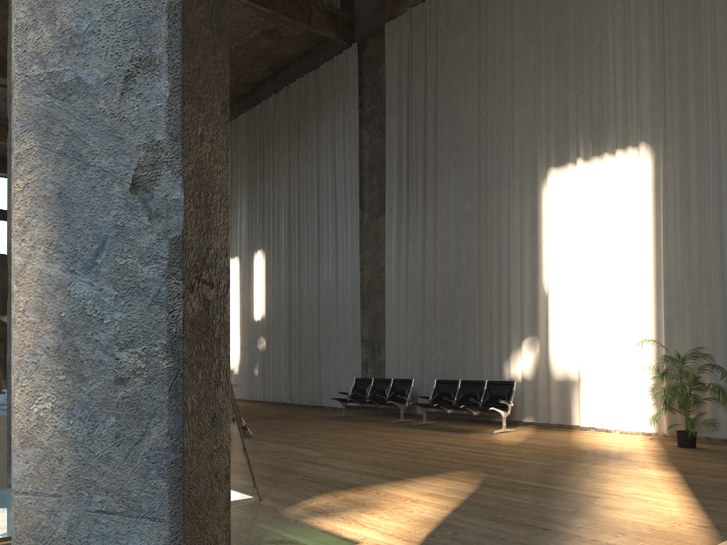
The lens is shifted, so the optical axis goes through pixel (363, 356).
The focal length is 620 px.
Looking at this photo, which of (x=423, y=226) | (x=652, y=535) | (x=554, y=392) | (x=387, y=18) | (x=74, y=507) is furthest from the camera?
(x=387, y=18)

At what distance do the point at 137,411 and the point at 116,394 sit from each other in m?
0.05

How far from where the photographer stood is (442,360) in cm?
1254

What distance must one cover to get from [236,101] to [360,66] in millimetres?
6098

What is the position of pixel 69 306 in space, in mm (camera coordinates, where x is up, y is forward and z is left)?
(91, 1126, 531)

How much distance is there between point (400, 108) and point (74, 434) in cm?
1362

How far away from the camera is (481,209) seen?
11.8 m

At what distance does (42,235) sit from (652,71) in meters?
10.4

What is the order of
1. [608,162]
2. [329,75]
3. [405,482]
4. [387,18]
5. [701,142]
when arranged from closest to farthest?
[405,482] → [701,142] → [608,162] → [387,18] → [329,75]

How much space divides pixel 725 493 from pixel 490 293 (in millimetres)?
6722

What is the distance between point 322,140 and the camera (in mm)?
15674

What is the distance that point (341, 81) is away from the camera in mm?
15119

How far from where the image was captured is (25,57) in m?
1.14

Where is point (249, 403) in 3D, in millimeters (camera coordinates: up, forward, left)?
(-1355, 18134, 3312)

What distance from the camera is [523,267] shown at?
1100cm

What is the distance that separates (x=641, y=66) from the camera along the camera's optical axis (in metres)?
9.41

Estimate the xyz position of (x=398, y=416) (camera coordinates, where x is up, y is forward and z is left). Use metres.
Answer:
(-1.27, 13.21, -0.74)

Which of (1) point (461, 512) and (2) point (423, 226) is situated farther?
(2) point (423, 226)

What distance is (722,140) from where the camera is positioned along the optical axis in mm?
8605

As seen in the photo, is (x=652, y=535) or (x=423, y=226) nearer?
(x=652, y=535)

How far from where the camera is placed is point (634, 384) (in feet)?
31.1

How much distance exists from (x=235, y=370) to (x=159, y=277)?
60.0 feet

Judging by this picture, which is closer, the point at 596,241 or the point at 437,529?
the point at 437,529
